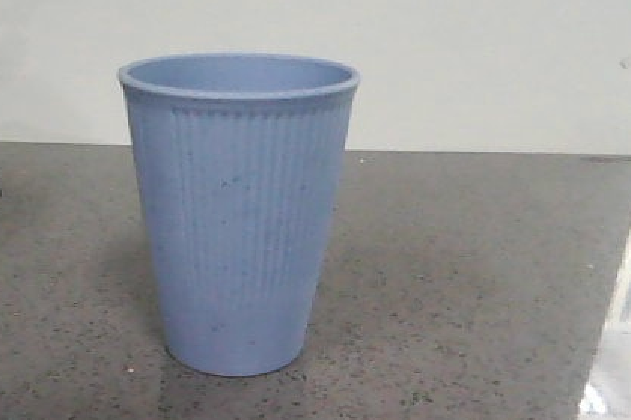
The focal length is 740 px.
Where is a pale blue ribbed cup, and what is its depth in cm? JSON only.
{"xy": [237, 133], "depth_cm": 22.5}
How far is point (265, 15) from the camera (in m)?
0.523
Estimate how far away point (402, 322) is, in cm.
32.1
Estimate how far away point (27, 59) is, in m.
0.542
